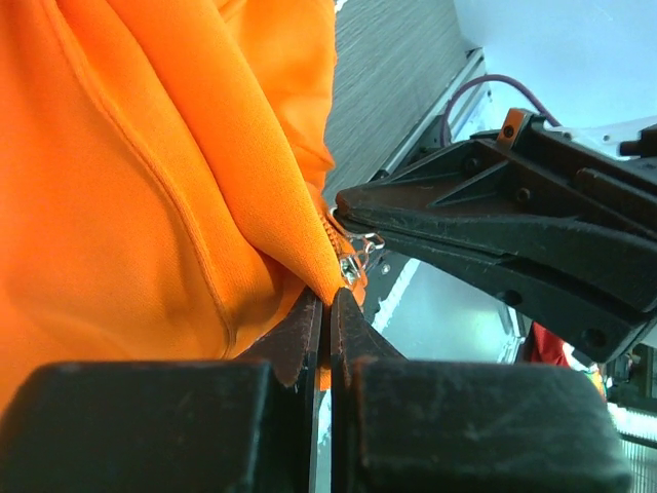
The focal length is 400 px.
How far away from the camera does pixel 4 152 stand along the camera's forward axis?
13.3 cm

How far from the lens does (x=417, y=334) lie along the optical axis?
49.0cm

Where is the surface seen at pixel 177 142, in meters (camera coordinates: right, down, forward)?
(-0.049, -0.034, 0.130)

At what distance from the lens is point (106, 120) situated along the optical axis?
0.127m

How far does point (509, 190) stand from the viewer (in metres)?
0.175

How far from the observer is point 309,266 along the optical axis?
0.124m

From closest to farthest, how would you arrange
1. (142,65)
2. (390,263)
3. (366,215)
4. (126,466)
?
(126,466), (142,65), (366,215), (390,263)

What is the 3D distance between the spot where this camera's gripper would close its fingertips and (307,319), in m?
0.045

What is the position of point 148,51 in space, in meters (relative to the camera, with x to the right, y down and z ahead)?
(-0.059, -0.064, 0.131)

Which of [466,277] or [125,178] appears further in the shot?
[466,277]

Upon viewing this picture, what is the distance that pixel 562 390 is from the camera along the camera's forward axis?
32 millimetres

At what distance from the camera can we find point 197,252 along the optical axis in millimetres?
127

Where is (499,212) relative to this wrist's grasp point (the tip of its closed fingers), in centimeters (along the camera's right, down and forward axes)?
(7.0, -3.1, 1.1)

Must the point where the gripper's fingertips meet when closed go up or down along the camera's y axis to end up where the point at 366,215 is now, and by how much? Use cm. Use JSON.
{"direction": "up", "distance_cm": 3.0}

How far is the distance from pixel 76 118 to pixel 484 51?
2.184 ft

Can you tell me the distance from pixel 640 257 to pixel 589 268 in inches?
0.60

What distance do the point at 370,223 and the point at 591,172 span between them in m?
0.088

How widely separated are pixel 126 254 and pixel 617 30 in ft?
2.241

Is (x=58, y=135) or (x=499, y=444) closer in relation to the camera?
(x=499, y=444)

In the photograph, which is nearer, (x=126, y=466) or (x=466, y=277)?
(x=126, y=466)

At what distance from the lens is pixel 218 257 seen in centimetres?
12.8

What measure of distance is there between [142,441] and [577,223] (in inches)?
6.10

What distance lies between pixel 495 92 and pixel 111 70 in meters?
0.689

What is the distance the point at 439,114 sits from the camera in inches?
20.61

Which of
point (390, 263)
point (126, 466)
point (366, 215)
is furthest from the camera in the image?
point (390, 263)

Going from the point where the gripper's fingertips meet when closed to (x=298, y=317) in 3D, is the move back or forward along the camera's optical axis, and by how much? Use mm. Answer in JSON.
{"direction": "back", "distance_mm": 43}

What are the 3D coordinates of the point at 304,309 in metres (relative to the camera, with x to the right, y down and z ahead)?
(-0.007, 0.017, 0.114)
